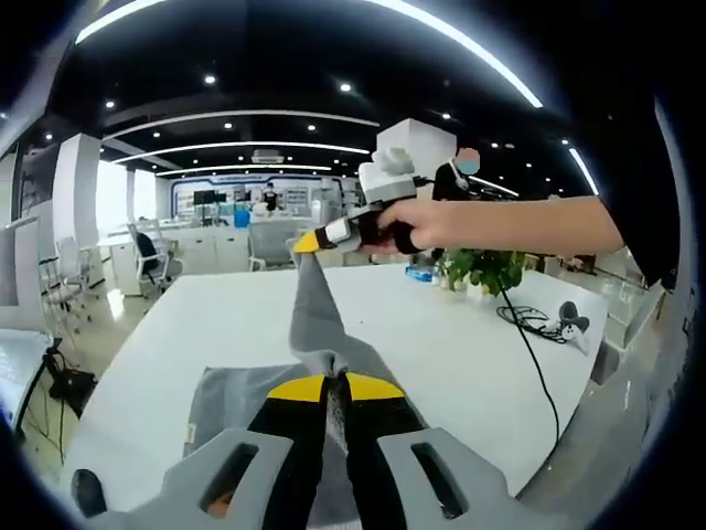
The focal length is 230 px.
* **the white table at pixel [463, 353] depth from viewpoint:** 50 cm.
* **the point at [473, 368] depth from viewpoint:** 44 cm.
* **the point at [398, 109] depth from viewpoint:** 314 cm.
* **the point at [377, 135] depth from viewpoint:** 409 cm.
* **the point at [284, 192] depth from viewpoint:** 548 cm.
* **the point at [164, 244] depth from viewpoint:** 204 cm.
